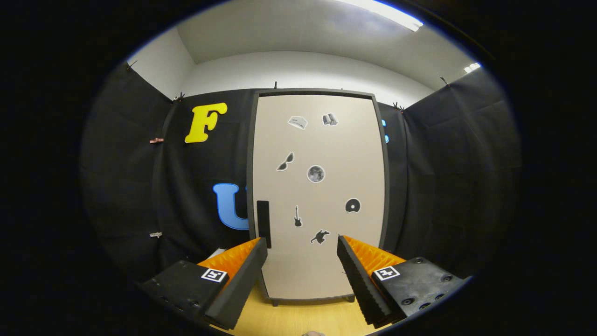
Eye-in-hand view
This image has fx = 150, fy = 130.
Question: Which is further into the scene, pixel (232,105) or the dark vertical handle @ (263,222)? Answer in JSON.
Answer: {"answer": "pixel (232,105)"}

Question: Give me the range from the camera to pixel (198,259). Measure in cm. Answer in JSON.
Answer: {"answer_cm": 73.8}

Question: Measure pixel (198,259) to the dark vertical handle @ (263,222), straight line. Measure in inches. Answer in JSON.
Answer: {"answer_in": 37.3}

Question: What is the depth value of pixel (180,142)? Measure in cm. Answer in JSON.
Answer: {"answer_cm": 77.6}

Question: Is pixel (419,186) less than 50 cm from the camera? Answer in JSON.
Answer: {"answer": false}

